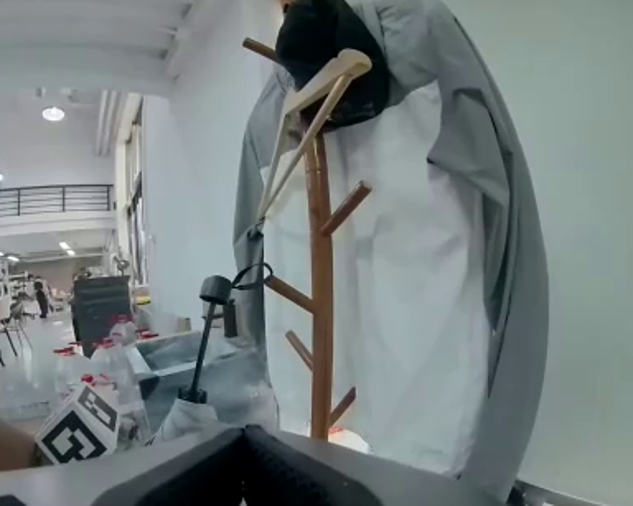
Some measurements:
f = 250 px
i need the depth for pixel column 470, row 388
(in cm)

about 24.7 centimeters

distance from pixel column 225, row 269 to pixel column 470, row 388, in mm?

about 1128 millimeters

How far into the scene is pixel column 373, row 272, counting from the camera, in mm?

about 347 millimeters

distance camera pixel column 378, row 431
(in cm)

about 31.1 centimeters

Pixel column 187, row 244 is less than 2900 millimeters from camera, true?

yes

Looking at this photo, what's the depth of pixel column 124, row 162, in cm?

about 452.3 centimeters

